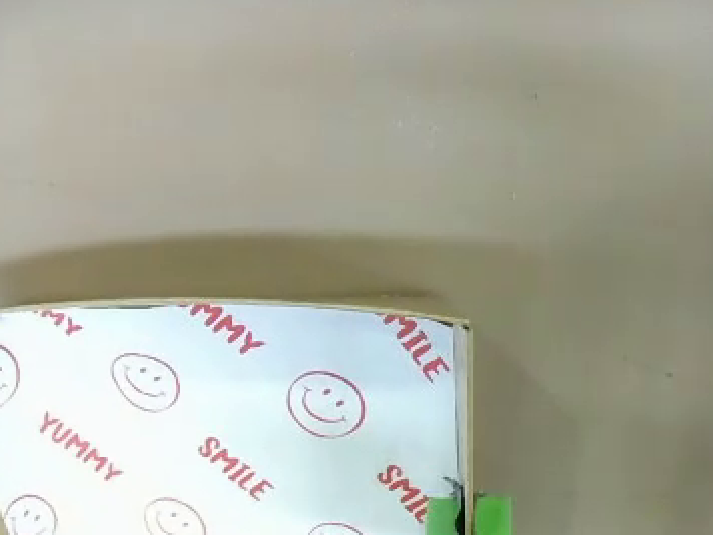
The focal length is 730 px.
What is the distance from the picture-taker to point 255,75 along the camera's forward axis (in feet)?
0.449

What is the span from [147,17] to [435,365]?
92mm

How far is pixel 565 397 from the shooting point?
0.147 metres

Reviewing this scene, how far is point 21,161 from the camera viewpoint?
6.06 inches

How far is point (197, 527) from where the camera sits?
0.170 metres

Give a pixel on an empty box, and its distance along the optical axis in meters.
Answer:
[195,467], 0.163 meters

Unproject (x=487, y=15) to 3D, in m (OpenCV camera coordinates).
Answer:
(0.022, -0.046, 0.124)

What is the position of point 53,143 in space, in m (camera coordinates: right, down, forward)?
(-0.067, -0.028, 0.151)

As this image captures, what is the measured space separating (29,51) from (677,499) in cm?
17.8

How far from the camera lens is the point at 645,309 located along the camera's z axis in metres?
0.137

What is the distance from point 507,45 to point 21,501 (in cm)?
16.1

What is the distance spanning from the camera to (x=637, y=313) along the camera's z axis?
13.7 cm

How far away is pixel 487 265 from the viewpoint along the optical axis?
0.462 feet

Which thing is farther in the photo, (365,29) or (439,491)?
(439,491)

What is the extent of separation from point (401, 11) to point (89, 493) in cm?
13.5

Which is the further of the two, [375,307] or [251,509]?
[251,509]

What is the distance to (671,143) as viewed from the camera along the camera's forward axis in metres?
0.125
